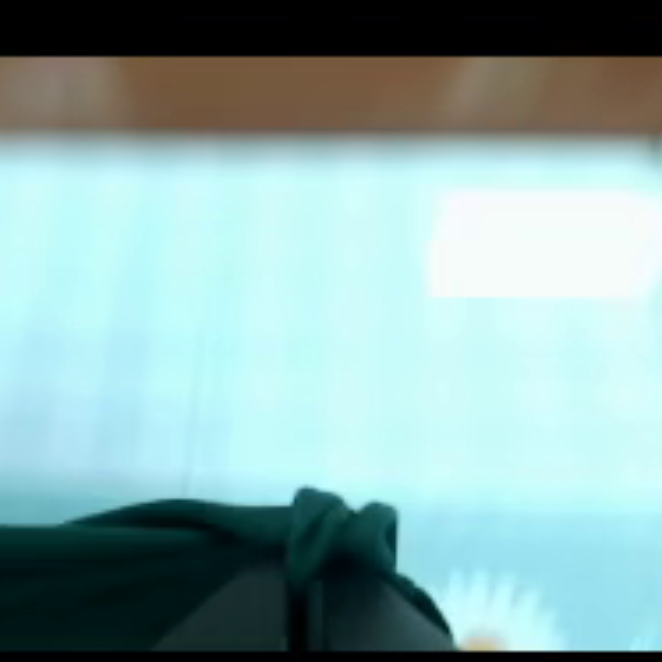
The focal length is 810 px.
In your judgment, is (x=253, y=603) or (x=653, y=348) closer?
(x=253, y=603)

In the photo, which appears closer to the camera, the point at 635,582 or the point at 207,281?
the point at 635,582

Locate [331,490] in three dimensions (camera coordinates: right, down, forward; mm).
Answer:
(0, 129, 650)

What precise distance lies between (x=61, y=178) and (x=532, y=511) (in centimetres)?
54.5

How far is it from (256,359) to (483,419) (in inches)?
7.92

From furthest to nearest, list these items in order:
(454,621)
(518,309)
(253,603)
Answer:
1. (518,309)
2. (454,621)
3. (253,603)

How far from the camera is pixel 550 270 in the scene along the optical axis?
0.761 m

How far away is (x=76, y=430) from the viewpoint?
0.675 meters

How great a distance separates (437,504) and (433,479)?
21 mm

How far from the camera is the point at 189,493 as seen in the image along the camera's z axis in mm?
645

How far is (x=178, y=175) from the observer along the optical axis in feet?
2.666

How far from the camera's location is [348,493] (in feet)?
2.123

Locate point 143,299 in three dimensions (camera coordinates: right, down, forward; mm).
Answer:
(-172, -29, 743)

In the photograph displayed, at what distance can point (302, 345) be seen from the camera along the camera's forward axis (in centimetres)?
72.0

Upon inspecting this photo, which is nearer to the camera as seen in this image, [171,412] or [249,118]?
[171,412]

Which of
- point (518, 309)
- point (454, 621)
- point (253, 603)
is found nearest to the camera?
point (253, 603)

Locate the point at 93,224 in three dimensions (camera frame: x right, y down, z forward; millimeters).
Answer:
(-228, -102, 784)

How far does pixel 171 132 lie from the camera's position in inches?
32.97

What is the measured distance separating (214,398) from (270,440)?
64 mm

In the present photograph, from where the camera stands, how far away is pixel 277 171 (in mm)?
815

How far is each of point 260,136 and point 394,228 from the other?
17.4cm

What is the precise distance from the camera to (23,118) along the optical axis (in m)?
0.843

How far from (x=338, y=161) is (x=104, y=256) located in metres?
0.247
